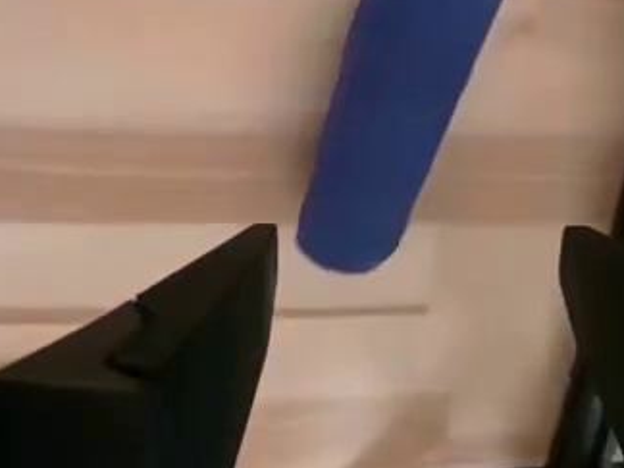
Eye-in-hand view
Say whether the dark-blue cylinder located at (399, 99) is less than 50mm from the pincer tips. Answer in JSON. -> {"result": false}
